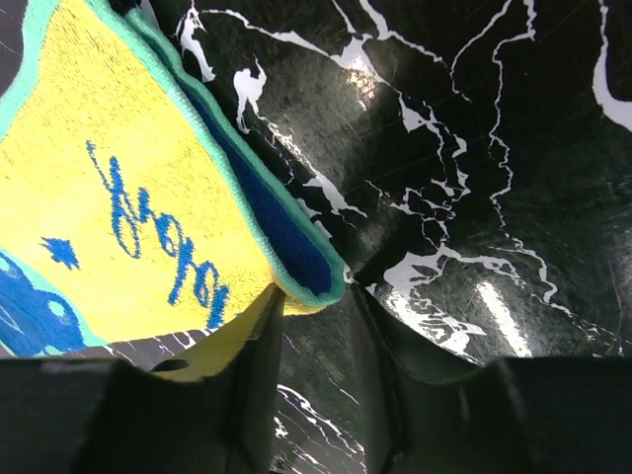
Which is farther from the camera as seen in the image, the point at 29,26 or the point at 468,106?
the point at 29,26

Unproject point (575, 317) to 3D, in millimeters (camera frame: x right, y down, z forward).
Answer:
(78, 23, 117)

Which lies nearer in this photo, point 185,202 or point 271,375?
point 271,375

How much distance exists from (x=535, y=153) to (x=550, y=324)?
0.06 m

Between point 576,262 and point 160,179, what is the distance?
138mm

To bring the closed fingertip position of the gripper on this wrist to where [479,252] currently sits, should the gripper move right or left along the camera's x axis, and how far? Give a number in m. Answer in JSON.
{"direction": "right", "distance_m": 0.049}

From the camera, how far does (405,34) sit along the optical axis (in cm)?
8.5

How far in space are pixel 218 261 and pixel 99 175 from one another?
0.199 ft

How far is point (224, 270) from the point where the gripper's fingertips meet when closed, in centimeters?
3.9

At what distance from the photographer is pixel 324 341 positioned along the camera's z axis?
0.605ft

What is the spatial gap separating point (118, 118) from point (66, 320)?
0.24 metres

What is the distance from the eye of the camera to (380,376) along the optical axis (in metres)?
0.07

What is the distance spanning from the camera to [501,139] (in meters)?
0.09

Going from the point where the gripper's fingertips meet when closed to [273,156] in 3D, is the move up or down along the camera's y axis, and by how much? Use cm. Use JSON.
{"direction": "up", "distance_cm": 4.6}

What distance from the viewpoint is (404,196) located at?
4.45 inches

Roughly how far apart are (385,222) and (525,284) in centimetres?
4.6

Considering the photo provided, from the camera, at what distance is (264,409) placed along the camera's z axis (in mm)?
95

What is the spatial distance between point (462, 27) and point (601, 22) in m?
0.03

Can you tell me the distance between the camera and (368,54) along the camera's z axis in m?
0.09

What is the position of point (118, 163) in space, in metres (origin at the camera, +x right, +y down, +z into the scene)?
(-0.077, -0.030, 0.147)

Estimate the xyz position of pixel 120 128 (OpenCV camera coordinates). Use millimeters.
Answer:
(-69, -39, 133)

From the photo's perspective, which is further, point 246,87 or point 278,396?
point 278,396

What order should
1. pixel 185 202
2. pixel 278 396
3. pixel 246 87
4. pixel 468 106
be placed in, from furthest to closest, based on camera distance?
pixel 278 396 > pixel 185 202 > pixel 246 87 > pixel 468 106

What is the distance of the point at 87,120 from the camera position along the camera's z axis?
0.14 metres

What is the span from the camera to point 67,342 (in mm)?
334

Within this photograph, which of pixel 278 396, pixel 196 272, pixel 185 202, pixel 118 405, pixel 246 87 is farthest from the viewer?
pixel 278 396

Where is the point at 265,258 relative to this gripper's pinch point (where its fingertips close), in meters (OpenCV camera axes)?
(-0.018, -0.013, -0.012)
